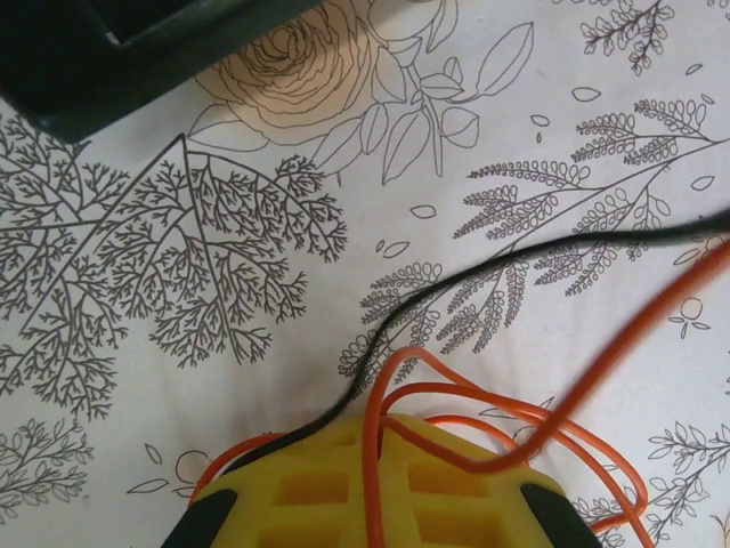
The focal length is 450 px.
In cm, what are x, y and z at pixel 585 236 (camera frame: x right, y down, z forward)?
(5.0, -0.9, 10.3)

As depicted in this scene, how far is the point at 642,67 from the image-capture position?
10.4cm

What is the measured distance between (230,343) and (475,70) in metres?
0.079

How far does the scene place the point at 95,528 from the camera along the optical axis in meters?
0.088

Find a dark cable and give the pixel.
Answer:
(491, 266)

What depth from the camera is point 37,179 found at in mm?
86

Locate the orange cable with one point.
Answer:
(624,336)

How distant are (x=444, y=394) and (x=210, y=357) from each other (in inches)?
2.00

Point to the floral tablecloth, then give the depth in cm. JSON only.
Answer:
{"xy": [593, 103], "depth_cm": 10.2}

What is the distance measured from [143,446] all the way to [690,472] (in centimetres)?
12.7

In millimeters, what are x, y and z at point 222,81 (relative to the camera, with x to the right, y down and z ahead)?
(-30, -39, 90)

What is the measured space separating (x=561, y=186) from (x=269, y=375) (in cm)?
7.7

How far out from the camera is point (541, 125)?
10.1 cm

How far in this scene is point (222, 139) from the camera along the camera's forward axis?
9.0 centimetres

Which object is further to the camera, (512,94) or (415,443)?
(512,94)

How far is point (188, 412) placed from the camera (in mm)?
91

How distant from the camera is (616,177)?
0.104 meters

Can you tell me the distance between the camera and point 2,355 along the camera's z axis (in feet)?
0.280

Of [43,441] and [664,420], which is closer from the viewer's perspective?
[43,441]

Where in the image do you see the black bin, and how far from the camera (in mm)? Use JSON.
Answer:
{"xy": [104, 58], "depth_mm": 56}

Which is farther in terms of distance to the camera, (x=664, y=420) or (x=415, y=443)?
(x=664, y=420)
